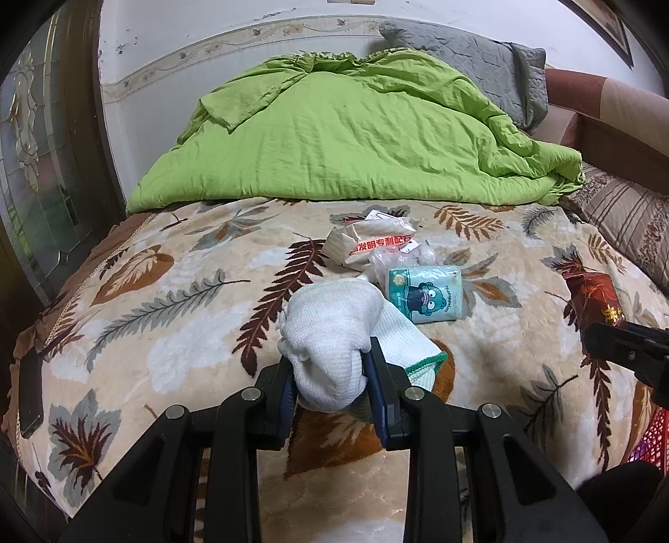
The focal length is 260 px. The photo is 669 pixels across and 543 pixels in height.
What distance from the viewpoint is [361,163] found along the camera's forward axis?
0.511 meters

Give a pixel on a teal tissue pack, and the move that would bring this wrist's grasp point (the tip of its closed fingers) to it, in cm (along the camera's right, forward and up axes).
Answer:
[424, 294], offset (8.6, 10.3, 1.9)

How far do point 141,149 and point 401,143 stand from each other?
103.4 cm

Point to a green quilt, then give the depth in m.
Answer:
(347, 133), 0.533 m

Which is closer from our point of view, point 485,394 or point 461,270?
point 485,394

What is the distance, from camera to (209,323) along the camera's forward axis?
0.810ft

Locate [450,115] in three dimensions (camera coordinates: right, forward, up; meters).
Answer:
(0.328, 0.556, 0.455)

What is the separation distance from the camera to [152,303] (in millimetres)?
279

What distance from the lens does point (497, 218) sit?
0.443 m

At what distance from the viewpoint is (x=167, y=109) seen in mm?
691

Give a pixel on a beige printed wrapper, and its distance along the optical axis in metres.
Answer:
(368,244), 0.293 metres

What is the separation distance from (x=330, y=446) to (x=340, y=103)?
67.8 centimetres

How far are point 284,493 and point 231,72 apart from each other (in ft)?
3.546

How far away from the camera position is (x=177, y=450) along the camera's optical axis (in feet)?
0.154

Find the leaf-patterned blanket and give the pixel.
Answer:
(166,293)

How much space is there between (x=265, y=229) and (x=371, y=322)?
31.8 centimetres

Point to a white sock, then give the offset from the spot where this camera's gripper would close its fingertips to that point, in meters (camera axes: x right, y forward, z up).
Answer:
(331, 330), offset (0.000, -0.045, 0.017)

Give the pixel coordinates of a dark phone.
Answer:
(29, 397)

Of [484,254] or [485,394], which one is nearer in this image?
[485,394]

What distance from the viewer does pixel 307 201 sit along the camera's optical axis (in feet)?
1.700

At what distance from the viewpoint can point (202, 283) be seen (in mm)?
301

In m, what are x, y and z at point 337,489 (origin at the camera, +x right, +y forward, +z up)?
(0.002, 0.124, -0.136)
